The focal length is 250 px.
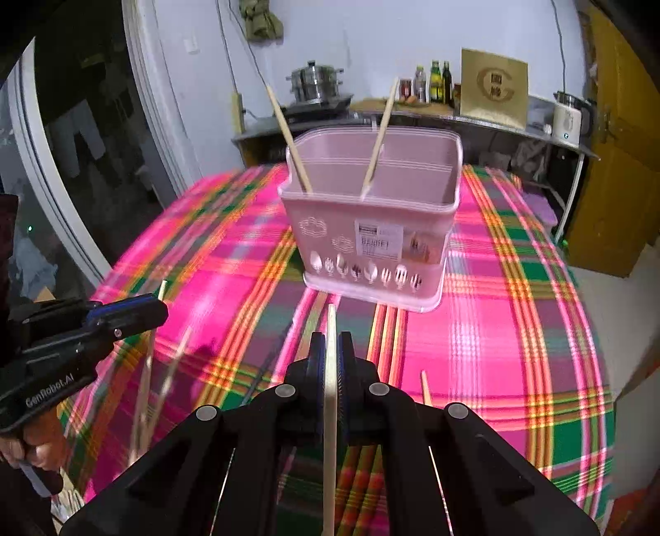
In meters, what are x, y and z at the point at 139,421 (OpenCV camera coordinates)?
(-0.192, 0.148, 0.172)

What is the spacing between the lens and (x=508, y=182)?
38.6 centimetres

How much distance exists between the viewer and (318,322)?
0.235m

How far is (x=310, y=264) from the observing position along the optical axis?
0.252 m

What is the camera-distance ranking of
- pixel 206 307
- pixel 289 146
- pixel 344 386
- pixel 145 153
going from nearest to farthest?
pixel 344 386 → pixel 289 146 → pixel 206 307 → pixel 145 153

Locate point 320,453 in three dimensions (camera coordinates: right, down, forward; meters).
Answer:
(-0.006, 0.128, 0.151)

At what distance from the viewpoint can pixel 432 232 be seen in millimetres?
167

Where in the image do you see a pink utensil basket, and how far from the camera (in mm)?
[371, 243], 199 mm

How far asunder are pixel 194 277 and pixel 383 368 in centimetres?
26.7

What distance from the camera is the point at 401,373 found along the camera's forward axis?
186 mm

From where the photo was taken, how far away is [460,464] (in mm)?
46

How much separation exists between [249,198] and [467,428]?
0.482m

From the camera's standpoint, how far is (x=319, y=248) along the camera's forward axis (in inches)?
9.06

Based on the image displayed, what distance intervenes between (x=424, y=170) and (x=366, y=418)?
7.13 inches

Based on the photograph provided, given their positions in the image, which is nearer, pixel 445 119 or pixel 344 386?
pixel 344 386

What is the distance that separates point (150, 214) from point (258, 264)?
2732mm

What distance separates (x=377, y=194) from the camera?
21.0 cm

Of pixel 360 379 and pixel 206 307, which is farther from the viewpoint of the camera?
pixel 206 307
